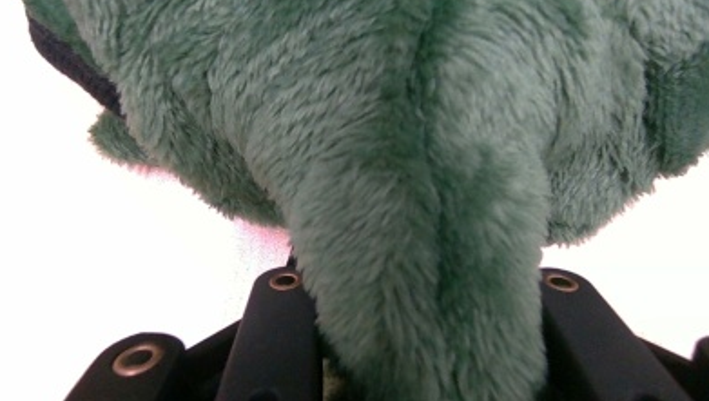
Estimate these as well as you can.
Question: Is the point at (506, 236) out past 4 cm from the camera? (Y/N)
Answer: Y

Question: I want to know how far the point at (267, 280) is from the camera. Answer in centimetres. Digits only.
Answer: 8.1

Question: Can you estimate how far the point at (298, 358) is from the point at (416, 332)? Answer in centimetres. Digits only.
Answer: 1.9

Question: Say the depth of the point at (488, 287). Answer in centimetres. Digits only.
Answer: 6.2

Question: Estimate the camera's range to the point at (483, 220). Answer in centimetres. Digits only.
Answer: 6.3

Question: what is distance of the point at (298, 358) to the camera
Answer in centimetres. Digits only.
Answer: 6.0

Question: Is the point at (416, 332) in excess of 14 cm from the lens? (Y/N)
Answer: N

